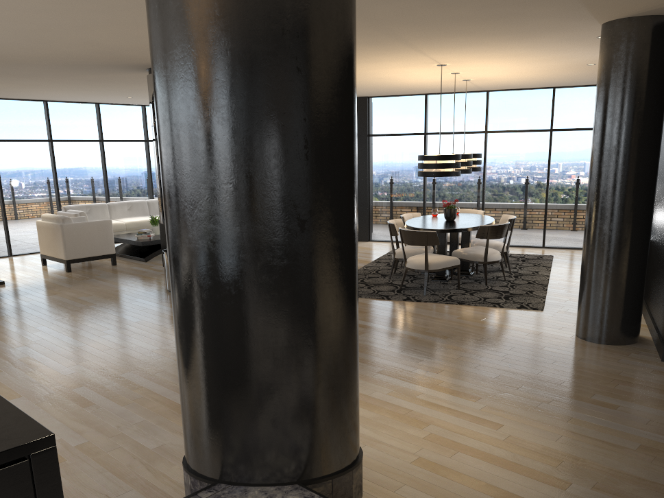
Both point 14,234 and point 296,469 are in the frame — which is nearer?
point 296,469

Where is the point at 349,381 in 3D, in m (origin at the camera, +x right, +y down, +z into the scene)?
(0.08, 0.63, 2.84)

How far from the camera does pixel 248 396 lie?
8.80ft

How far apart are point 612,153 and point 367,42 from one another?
2459 mm

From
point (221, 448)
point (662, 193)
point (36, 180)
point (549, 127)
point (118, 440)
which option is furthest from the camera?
point (36, 180)

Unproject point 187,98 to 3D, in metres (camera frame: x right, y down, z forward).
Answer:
(-0.59, -0.61, 2.53)

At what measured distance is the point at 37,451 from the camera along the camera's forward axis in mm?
1434

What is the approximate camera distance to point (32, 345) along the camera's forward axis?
225 inches

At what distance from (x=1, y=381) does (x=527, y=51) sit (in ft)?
19.7

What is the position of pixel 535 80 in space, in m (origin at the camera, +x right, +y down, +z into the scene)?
(3.10, -2.55, 9.49)

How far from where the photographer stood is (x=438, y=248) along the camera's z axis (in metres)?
8.16

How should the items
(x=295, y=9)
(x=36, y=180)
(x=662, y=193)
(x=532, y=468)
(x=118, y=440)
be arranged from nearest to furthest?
(x=295, y=9) < (x=532, y=468) < (x=118, y=440) < (x=662, y=193) < (x=36, y=180)

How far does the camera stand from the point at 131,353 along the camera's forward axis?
5421mm

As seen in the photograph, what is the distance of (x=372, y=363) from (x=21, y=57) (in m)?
4.87

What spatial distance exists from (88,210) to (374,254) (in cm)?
558

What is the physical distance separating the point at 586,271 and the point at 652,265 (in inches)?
47.0

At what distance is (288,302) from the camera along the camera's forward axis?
103 inches

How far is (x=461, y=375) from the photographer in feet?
15.5

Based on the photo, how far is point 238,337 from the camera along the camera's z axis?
8.67ft

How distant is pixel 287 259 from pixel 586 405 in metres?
2.67

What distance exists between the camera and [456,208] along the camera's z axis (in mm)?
8580

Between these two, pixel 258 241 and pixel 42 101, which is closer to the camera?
pixel 258 241

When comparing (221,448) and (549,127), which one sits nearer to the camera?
(221,448)
